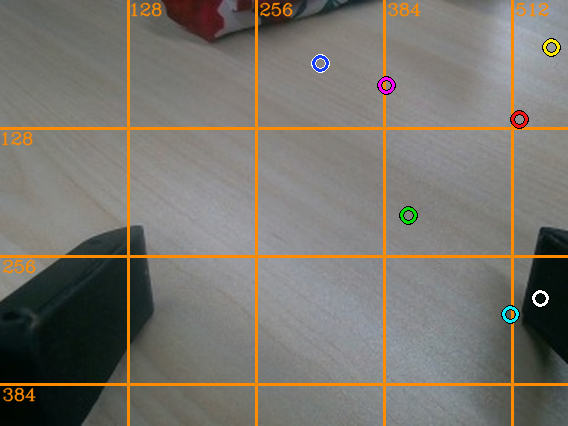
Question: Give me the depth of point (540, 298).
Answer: about 76 millimeters

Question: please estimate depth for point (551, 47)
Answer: about 143 millimeters

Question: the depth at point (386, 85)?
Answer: about 135 millimeters

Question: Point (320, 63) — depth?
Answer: about 142 millimeters

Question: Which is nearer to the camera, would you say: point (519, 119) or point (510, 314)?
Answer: point (510, 314)

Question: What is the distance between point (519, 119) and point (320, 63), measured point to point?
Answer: about 71 millimeters

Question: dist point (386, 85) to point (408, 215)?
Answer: about 53 millimeters

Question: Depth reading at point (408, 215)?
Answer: about 108 millimeters

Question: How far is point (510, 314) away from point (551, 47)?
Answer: about 112 millimeters

